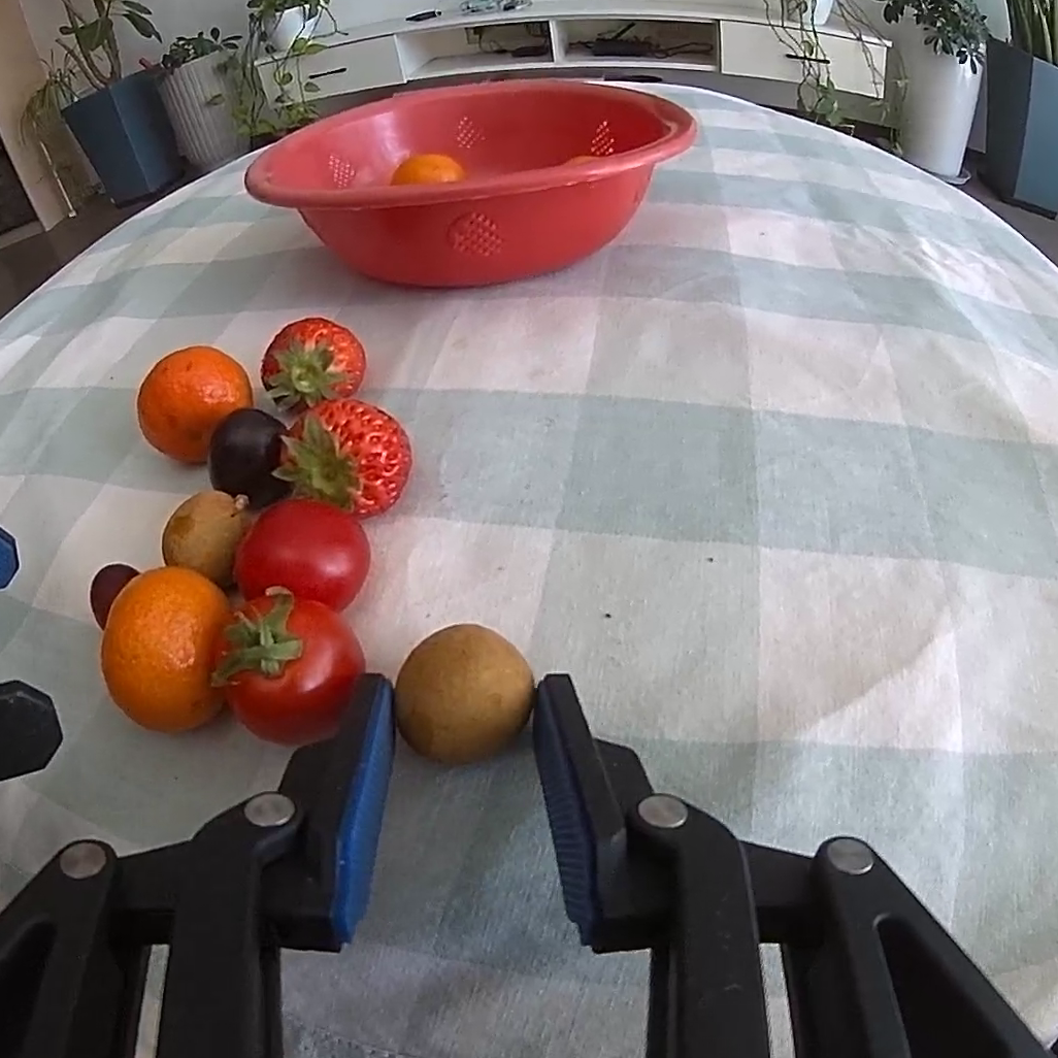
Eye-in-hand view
Which way in the image should the tangerine near x=192, y=387 be dragged so it ends up nearer the round brown fruit near x=461, y=685, right or left?
[1] right
[2] left
Answer: [1]
Were this image turned on its side counterclockwise, would the round brown fruit near x=461, y=685 be shown above or below the tangerine near x=192, y=387?
[1] above
[2] below
Answer: [1]
If the tangerine near x=192, y=387 were put where the round brown fruit near x=461, y=685 is and the round brown fruit near x=461, y=685 where the tangerine near x=192, y=387 is, would the round brown fruit near x=461, y=685 be moving toward the camera?
[1] no
[2] yes
Answer: [1]
Scrolling through this picture from its lower end, which of the tangerine near x=192, y=387 or the round brown fruit near x=461, y=685 do you come across first?
[1] the round brown fruit
[2] the tangerine
Answer: [1]
